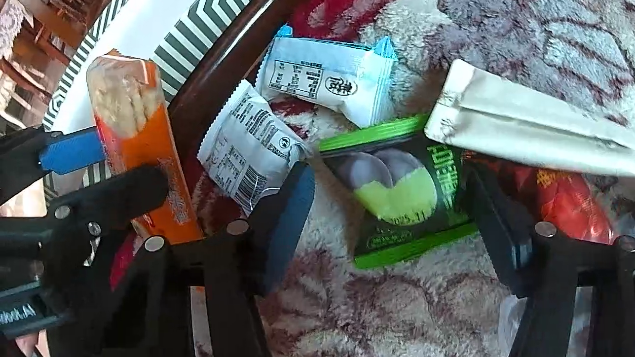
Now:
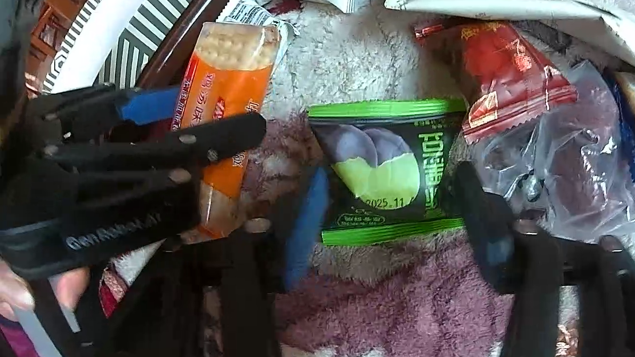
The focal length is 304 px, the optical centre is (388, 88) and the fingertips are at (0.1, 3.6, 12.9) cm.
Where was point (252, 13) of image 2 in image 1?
[259, 118]
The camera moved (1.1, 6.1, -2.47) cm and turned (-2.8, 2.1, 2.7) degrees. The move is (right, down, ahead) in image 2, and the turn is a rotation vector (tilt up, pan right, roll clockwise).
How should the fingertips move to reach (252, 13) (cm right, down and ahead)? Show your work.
In image 1: (259, 118)
Lens distortion: too large to triangulate
Estimated depth ≈ 17.4 cm
Right of the camera ≈ -8.6 cm
Down from the camera ≈ -4.8 cm
Offset = (right, down, depth) − fingertips = (-8.6, -4.8, 17.4) − (0.1, 3.6, 12.9) = (-8.7, -8.4, 4.5) cm
Between the fingers? no
